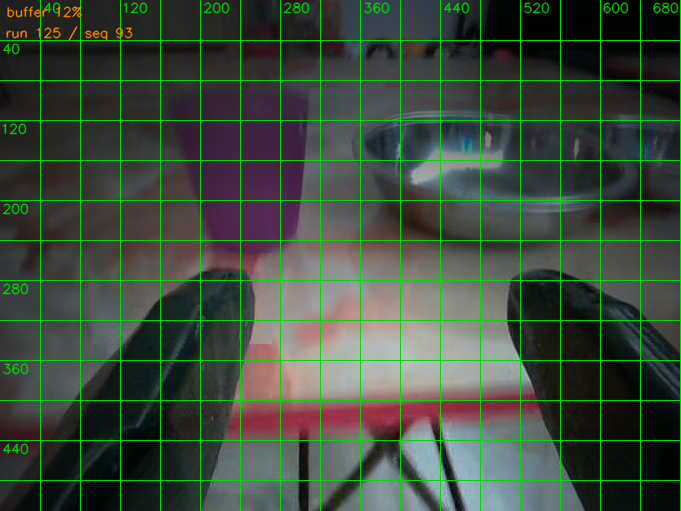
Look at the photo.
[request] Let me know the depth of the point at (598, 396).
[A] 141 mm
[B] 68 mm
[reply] B
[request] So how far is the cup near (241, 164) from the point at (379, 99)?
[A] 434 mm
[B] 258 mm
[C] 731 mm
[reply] A
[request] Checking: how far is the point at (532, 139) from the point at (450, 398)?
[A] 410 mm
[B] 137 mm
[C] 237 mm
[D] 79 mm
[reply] C
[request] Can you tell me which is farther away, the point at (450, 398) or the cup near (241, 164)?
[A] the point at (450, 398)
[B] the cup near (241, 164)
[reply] B
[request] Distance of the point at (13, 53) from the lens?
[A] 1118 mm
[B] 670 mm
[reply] A
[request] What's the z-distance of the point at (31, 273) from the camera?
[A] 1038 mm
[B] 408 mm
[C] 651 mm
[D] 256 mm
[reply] D
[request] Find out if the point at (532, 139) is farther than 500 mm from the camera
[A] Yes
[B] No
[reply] B
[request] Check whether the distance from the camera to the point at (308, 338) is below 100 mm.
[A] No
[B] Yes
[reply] A
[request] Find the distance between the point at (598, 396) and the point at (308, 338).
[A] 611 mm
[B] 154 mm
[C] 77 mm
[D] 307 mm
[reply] B
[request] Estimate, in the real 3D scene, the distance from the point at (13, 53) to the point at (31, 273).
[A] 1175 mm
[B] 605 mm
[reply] A
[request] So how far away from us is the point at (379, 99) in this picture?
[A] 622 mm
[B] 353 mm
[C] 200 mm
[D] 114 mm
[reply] A
